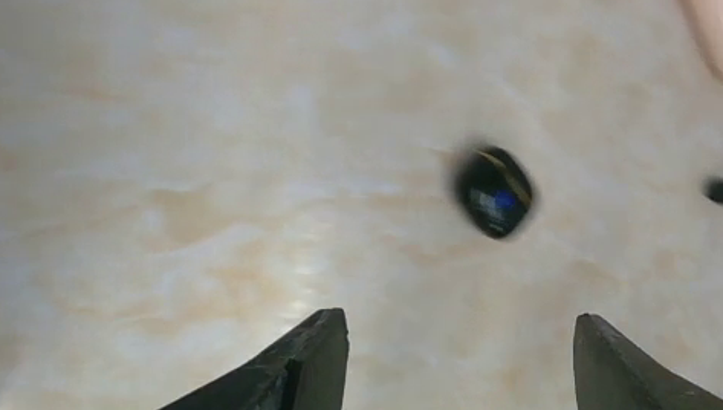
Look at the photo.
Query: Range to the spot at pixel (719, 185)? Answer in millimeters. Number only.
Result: 486
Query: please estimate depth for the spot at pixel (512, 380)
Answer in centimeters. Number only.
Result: 42.8
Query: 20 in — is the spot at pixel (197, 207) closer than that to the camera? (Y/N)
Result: Y.
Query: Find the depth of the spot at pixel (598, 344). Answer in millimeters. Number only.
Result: 115
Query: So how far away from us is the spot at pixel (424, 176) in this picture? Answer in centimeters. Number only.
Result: 38.3
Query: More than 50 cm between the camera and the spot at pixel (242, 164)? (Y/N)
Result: N.
